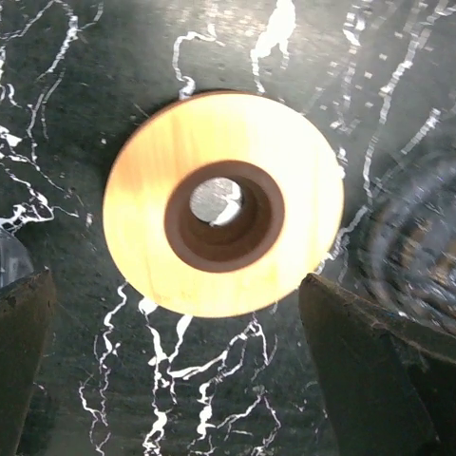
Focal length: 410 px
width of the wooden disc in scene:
0.118m
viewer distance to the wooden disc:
0.216m
